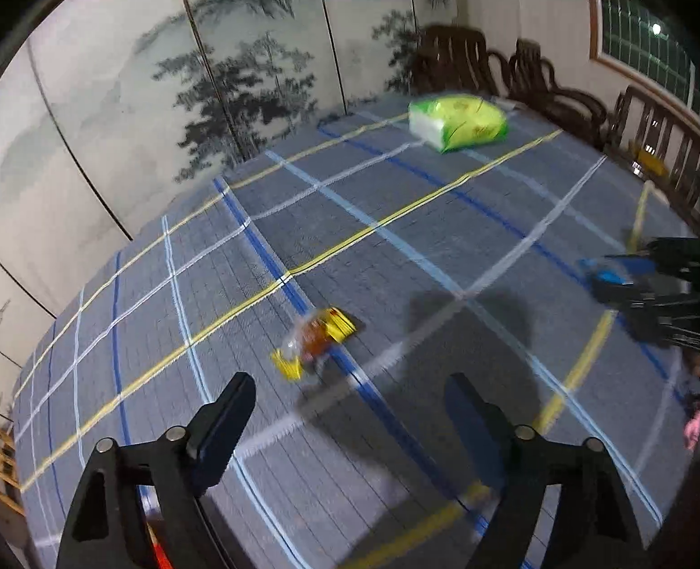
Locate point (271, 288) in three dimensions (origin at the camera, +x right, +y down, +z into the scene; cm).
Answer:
(-6.8, 0.3, 23.5)

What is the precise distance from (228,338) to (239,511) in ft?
0.450

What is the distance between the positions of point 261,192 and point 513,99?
1.610m

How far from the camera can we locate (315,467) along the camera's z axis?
0.471 feet

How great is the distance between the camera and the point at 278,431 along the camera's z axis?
0.528 ft

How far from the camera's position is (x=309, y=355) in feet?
0.576

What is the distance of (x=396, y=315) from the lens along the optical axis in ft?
0.657

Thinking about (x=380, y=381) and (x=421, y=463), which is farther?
(x=380, y=381)

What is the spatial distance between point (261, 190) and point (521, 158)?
14.57 inches

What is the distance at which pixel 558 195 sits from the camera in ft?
0.858

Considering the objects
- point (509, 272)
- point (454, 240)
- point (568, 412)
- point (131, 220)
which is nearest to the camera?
point (568, 412)

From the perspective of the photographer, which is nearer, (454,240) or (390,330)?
(390,330)

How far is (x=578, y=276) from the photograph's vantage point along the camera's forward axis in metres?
0.192

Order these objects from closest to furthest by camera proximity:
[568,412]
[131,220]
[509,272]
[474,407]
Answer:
1. [474,407]
2. [568,412]
3. [509,272]
4. [131,220]

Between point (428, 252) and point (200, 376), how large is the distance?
0.714ft

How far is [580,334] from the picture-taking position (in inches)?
6.35

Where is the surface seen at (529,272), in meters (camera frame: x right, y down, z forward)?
(0.155, -0.012, 0.204)

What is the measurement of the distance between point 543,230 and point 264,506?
0.335 metres

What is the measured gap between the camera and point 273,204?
0.315 m

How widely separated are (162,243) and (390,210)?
1.003 feet

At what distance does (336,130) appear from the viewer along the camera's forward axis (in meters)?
0.437

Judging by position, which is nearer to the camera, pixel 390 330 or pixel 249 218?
pixel 390 330

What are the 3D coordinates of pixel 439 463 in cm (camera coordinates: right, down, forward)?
(5.3, 10.5, 13.4)
